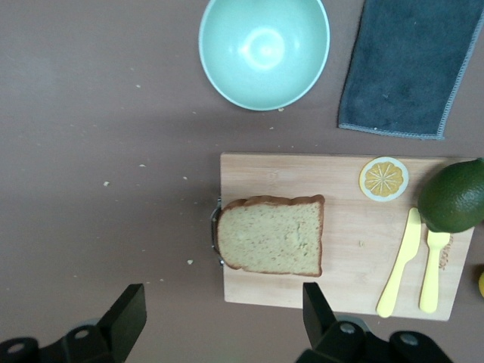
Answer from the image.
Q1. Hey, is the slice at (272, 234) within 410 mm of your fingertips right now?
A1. yes

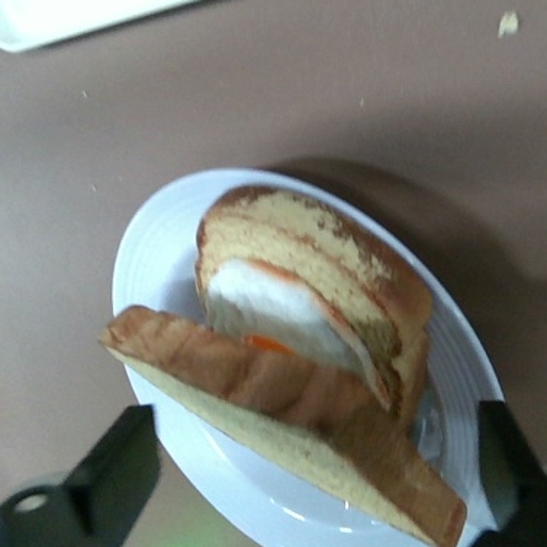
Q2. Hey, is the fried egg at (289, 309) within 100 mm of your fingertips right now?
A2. yes

